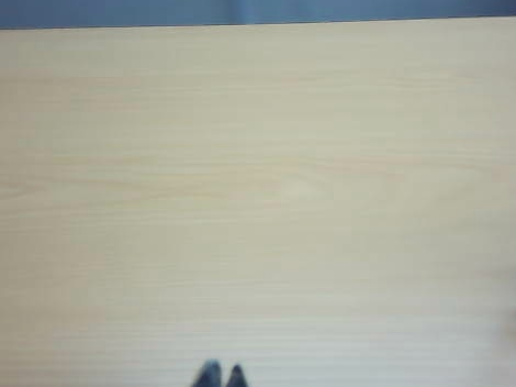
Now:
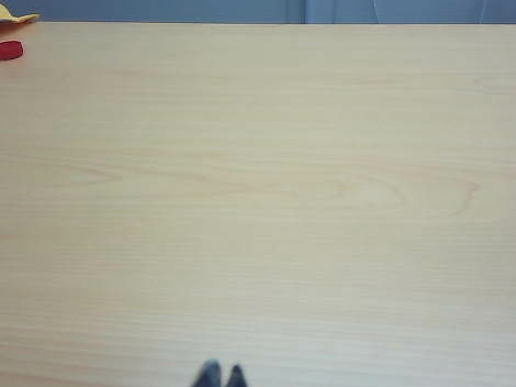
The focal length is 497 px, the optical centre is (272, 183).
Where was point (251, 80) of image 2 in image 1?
[180, 84]
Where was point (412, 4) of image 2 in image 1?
[341, 2]
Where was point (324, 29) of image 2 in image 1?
[251, 29]
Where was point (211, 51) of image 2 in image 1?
[137, 55]
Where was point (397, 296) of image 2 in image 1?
[325, 287]
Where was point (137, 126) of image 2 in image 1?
[61, 136]
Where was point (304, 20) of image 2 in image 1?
[237, 19]
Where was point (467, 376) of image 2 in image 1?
[389, 358]
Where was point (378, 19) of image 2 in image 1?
[309, 17]
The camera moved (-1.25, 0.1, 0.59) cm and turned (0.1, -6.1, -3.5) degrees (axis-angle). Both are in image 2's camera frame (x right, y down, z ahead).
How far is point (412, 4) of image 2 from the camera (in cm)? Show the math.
In image 1: (341, 2)
Lens distortion: small
Without the rotation = (341, 2) rotated by (-0.1, 6.1, 3.5) degrees = (407, 5)
Shift in x = 407 - 412 = -5 px, too small to triangulate
Estimated depth: about 177.1 cm
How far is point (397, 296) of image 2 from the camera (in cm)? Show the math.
In image 1: (325, 287)
Lens distortion: small
Without the rotation = (325, 287) rotated by (-0.1, 6.1, 3.5) degrees = (373, 294)
Shift in x = 373 - 397 = -24 px
Pixels from centre = 373 - 272 = 101 px
Depth = (focal length * move right - pixels from centre * move ahead) / shift = (497 * (-1.25) - 101 * 0.59) / (-24) = (-621.25 - 59.59) / (-24) = -680.84 / (-24) = 28.4 cm
